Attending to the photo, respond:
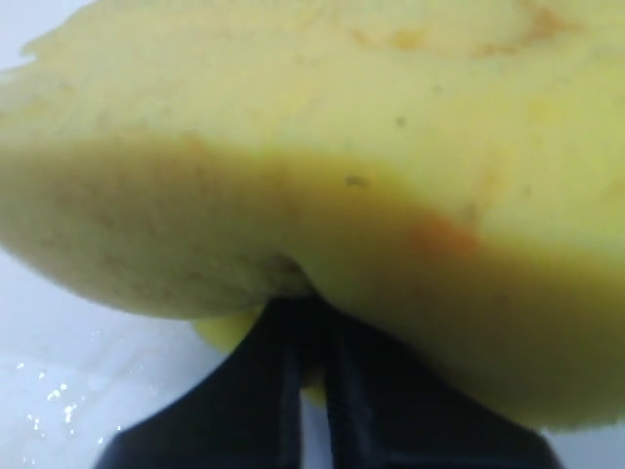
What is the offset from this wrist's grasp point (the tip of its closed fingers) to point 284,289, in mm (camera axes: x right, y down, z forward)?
(-7, -16, -22)

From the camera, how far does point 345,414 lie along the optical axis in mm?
63

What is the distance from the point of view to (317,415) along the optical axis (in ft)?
0.364

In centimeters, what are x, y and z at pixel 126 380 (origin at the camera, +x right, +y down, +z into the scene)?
(-4.5, 4.1, 11.8)

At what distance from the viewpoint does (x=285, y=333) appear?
0.294 feet

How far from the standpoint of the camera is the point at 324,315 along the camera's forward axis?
0.323 ft

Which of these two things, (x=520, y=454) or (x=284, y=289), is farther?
(x=284, y=289)

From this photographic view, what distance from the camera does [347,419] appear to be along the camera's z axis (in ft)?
0.201

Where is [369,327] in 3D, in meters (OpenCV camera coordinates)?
(0.011, 0.022, 0.091)

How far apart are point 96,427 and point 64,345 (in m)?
0.021

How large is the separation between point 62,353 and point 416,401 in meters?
0.093

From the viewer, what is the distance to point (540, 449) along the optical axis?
53 millimetres

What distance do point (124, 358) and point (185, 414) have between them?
66 millimetres

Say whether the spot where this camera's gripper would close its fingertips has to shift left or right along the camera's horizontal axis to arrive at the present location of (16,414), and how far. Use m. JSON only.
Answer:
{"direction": "left", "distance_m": 0.071}

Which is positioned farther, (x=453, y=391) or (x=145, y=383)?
(x=145, y=383)

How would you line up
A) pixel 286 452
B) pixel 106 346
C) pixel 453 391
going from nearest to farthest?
pixel 286 452
pixel 453 391
pixel 106 346

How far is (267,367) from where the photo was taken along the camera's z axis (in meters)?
0.077

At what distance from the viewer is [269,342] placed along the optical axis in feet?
0.284

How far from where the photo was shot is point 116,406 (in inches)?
4.58

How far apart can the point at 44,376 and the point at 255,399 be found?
3.04 inches

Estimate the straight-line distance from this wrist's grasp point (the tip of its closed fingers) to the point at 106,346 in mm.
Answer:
52

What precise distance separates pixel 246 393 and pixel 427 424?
2.5 centimetres

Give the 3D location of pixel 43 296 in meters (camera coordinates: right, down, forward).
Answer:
(-0.068, 0.021, 0.124)

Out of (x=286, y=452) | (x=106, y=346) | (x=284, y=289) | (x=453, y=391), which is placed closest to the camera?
(x=286, y=452)

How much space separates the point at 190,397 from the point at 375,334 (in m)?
0.035
